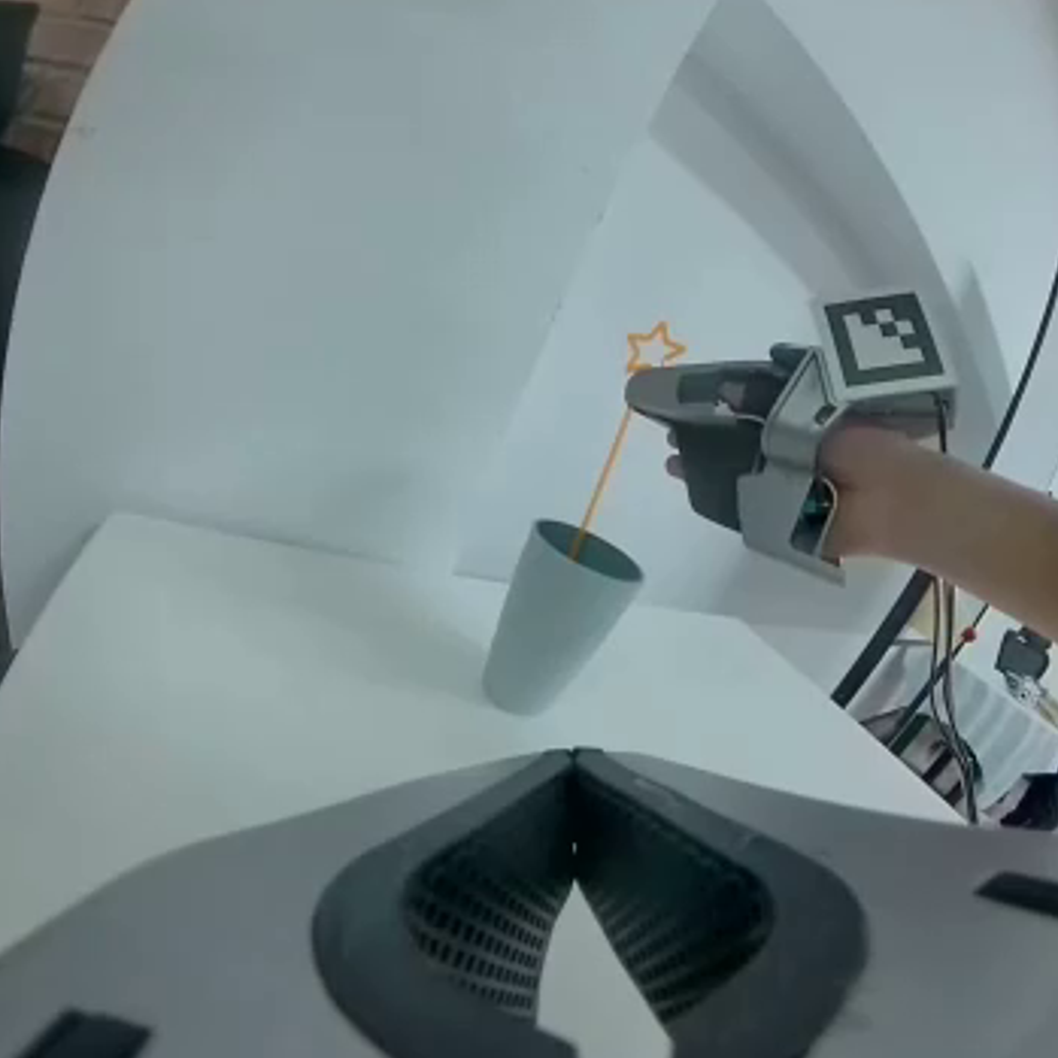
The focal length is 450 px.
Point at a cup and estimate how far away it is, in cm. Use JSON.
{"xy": [565, 607], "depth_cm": 26.6}
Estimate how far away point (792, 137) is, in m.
0.504
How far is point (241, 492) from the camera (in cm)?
32.6
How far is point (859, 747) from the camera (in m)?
0.471
